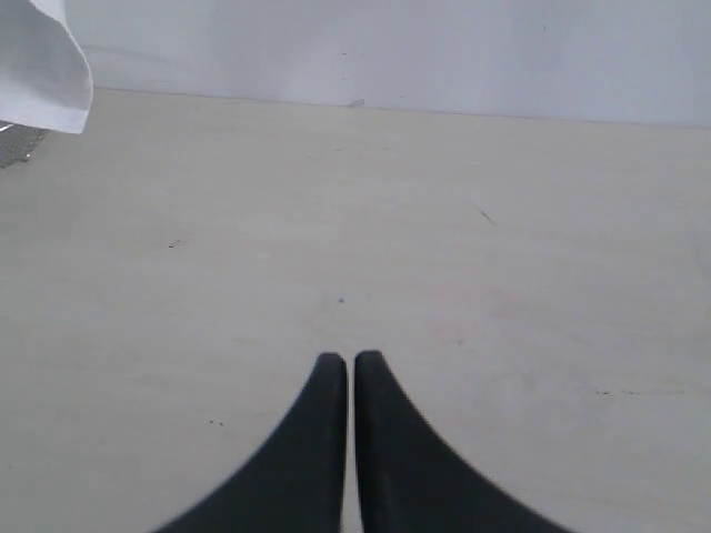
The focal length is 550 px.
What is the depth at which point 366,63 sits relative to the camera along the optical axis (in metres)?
0.659

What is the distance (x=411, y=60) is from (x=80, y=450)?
517 millimetres

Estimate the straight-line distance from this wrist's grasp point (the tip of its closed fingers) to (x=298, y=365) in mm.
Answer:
238

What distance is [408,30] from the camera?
62.3 cm

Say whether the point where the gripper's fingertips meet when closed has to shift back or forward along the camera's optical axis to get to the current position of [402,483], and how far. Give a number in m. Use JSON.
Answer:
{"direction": "back", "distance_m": 0.051}

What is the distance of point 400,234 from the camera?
0.462 metres

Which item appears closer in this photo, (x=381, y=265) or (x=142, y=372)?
(x=142, y=372)

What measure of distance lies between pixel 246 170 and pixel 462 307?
11.36 inches

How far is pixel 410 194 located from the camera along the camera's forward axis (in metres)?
0.515

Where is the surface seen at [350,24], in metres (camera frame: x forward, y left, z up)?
(0.639, 0.004, 0.254)

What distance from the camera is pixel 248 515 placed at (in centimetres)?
6.2

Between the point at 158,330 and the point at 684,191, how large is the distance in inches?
18.19

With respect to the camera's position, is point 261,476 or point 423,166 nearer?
point 261,476

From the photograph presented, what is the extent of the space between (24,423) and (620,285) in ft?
1.311

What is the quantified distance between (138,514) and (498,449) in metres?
0.189

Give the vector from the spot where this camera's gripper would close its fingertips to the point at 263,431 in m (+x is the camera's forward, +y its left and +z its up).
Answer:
(0.194, 0.053, -0.074)

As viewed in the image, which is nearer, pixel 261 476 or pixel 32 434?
pixel 261 476

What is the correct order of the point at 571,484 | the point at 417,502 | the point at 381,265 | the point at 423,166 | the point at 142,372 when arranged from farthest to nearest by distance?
the point at 423,166 → the point at 381,265 → the point at 142,372 → the point at 571,484 → the point at 417,502

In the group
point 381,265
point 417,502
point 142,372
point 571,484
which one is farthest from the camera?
point 381,265

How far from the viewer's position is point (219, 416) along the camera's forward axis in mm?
322

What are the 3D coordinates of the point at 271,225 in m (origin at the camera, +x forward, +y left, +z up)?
(0.481, 0.073, 0.015)

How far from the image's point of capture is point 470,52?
2.024ft

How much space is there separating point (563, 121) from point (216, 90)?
1.465 feet

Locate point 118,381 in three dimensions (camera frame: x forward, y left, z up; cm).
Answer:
(34.8, 14.8, -8.7)

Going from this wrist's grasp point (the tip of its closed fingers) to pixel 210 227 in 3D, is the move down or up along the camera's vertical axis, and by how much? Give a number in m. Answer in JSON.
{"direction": "up", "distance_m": 0.048}

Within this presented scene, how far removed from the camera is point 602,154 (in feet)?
1.845

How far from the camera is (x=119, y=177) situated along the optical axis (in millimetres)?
569
